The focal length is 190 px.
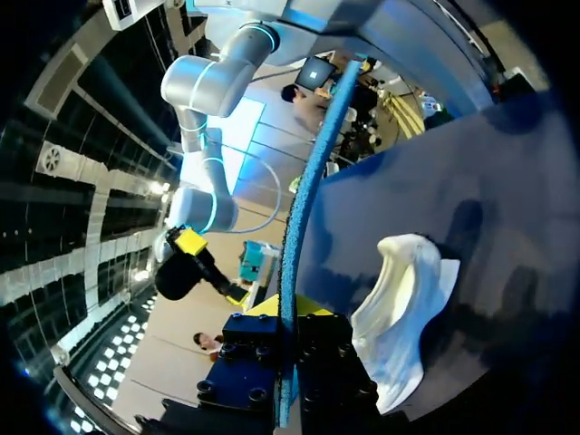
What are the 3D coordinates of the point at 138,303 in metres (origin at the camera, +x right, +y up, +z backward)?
(-4.809, -2.597, -4.315)

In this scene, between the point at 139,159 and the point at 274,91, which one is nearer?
the point at 274,91

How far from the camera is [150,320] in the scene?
6.044 feet

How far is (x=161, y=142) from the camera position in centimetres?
438.6

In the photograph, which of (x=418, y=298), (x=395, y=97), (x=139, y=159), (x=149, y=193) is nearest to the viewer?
(x=418, y=298)

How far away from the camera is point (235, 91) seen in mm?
310

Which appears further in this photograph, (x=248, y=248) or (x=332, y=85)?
(x=332, y=85)

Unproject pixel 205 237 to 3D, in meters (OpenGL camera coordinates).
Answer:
(-1.062, -0.202, -2.284)

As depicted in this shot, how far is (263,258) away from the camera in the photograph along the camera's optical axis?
1746 mm

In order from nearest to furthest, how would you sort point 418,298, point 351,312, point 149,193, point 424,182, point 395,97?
1. point 418,298
2. point 424,182
3. point 351,312
4. point 395,97
5. point 149,193

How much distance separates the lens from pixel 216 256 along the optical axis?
7.746 feet

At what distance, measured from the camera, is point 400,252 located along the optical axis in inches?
7.16

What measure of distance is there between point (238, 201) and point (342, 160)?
1317 millimetres

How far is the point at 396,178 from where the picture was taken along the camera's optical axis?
367mm

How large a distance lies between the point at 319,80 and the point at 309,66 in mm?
245

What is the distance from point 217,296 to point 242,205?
135.2 centimetres

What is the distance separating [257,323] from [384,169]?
0.46 meters

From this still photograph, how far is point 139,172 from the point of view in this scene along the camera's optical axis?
12.921 feet

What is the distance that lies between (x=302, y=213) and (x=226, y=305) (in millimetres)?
2869

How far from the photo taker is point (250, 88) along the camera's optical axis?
2.01 metres

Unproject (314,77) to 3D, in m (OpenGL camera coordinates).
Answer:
(0.338, 1.847, -1.923)

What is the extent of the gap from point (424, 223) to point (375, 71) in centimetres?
181.3

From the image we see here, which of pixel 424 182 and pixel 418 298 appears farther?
pixel 424 182
